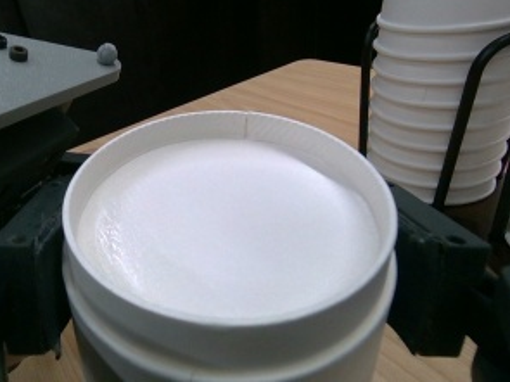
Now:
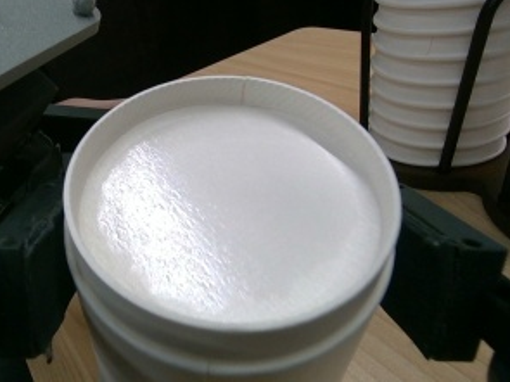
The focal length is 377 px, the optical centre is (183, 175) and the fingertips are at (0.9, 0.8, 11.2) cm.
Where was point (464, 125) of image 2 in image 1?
[456, 167]
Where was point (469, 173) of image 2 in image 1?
[461, 212]
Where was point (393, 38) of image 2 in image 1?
[390, 84]
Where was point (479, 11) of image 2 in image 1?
[470, 66]
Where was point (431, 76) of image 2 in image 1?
[426, 121]
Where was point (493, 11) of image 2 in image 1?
[483, 66]
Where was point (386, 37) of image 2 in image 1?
[384, 82]
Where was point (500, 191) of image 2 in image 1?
[490, 230]
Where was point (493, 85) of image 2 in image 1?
[483, 132]
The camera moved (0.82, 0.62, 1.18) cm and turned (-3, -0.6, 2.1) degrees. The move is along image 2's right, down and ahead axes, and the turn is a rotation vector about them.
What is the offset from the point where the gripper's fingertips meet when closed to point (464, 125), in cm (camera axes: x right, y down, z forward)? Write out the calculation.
Match in image 1: (456, 167)
Lens distortion: small
Without the rotation = (456, 167) rotated by (3, 0.6, -2.1) degrees = (462, 137)
Parallax in y = 137 - 125 = 12 px
Pixels from centre = 137 - 175 = -38 px
Depth = (focal length * move down - pixels from centre * move ahead) / parallax = (377 * 0.62 - (-38) * 1.18) / 12 = (233.74 - (-44.84)) / 12 = 278.58 / 12 = 23.2 cm
Right of the camera ≈ 17.5 cm
Down from the camera ≈ -3.1 cm
From the fingertips = (right, down, depth) - fingertips = (17.5, -3.1, 23.2) - (0.9, 0.8, 11.2) = (16.6, -3.9, 12.0) cm
Is that point where the fingertips would close? no
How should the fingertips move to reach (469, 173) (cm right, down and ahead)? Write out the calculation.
Match in image 1: (461, 212)
Lens distortion: small
Without the rotation = (461, 212) rotated by (3, 0.6, -2.1) degrees = (467, 182)
Parallax in y = 182 - 173 = 9 px, too small to triangulate
Depth by eye ≈ 23.8 cm
Right of the camera ≈ 18.3 cm
Down from the camera ≈ -0.1 cm
From the fingertips = (right, down, depth) - fingertips = (18.3, -0.1, 23.8) - (0.9, 0.8, 11.2) = (17.4, -0.9, 12.6) cm
Is that point where the fingertips would close? no
